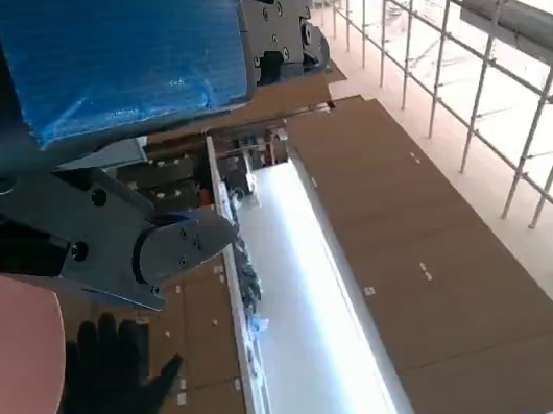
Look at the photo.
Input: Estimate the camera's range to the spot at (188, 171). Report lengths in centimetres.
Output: Looks like 332.5 centimetres.
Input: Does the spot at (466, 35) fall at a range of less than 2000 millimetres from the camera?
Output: No.
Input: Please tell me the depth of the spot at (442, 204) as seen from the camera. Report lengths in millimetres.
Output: About 2831 millimetres from the camera.
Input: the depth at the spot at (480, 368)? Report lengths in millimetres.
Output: Estimated at 2021 millimetres.
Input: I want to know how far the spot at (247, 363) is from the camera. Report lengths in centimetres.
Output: The depth is 215.0 centimetres.
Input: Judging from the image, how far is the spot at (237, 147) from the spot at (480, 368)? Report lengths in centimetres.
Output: Somewhere around 245.6 centimetres.
